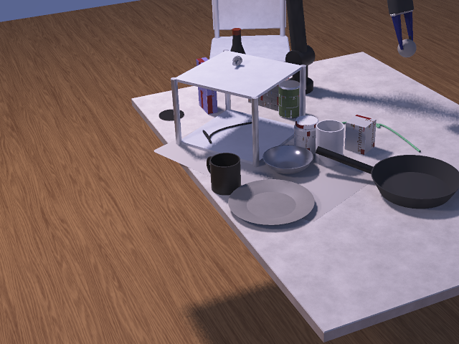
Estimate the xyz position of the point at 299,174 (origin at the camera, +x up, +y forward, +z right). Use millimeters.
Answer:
(-7, 2067, 200)

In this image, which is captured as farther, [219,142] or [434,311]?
[434,311]

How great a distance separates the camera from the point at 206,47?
540.7 centimetres

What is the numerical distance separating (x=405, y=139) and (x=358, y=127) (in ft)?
0.619

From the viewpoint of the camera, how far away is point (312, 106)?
2471mm

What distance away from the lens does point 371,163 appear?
211.0 centimetres

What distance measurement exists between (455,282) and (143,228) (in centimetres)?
192.1

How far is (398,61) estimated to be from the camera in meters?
5.006

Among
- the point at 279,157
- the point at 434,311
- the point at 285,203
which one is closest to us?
the point at 285,203

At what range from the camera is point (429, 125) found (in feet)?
7.587

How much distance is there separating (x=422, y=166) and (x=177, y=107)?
0.744 metres

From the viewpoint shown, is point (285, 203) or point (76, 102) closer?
point (285, 203)

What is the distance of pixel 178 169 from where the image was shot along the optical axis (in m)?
3.791

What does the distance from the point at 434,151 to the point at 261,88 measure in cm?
55.9

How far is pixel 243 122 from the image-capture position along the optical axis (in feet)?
7.735

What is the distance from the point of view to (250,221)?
72.39 inches

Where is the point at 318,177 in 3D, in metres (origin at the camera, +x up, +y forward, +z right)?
(-0.015, 2.049, 0.251)

